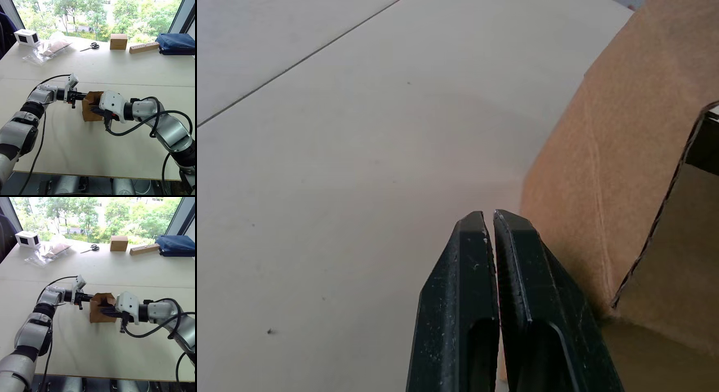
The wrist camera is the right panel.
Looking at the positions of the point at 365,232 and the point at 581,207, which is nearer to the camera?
the point at 581,207

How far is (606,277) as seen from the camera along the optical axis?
6.7cm

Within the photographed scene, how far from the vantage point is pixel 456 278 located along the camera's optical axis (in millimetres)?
64

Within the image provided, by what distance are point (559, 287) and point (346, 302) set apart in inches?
2.96

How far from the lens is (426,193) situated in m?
0.145

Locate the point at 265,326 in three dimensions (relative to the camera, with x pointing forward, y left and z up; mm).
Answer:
(98, 60, -41)

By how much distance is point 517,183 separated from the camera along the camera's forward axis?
162 millimetres

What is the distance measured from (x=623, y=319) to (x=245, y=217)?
12.5 centimetres

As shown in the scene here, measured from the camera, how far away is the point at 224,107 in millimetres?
146

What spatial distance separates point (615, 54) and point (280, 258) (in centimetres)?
13.4

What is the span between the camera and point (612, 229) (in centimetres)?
7.1

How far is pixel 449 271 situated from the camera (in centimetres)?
6.8

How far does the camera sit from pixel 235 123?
14.4 centimetres

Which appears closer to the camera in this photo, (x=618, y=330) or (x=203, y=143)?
(x=618, y=330)

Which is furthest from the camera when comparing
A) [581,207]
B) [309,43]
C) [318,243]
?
[309,43]

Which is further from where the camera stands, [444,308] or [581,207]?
[581,207]

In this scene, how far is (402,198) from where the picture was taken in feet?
0.461

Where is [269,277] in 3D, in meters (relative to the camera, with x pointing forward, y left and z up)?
(0.107, 0.064, -0.028)

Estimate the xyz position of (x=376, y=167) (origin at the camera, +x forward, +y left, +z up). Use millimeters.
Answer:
(148, 38, 12)

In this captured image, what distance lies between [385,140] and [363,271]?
71 millimetres

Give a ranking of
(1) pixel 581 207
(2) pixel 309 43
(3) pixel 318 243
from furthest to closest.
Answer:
(2) pixel 309 43 > (3) pixel 318 243 > (1) pixel 581 207

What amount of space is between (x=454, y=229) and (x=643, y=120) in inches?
2.13
